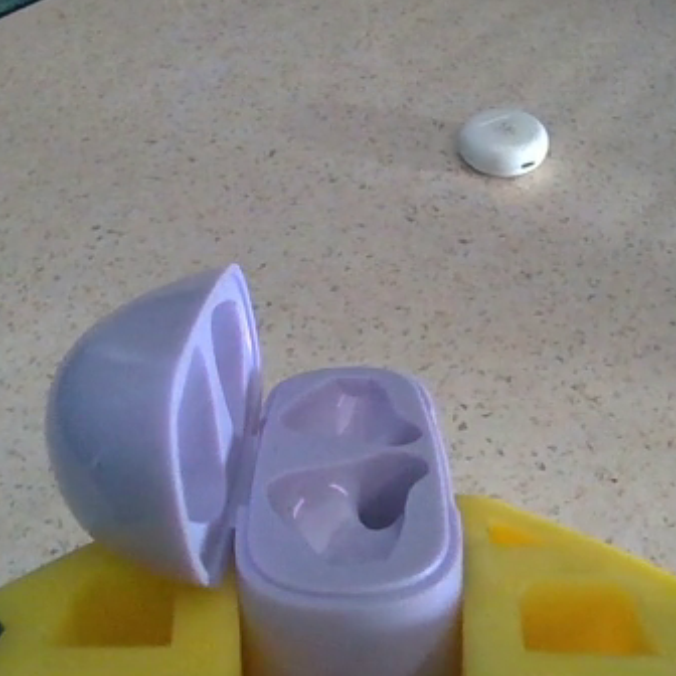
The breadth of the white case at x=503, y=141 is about 5 centimeters.
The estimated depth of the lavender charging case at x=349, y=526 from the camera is 7 centimeters.
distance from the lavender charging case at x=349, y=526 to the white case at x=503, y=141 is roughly 38 centimeters
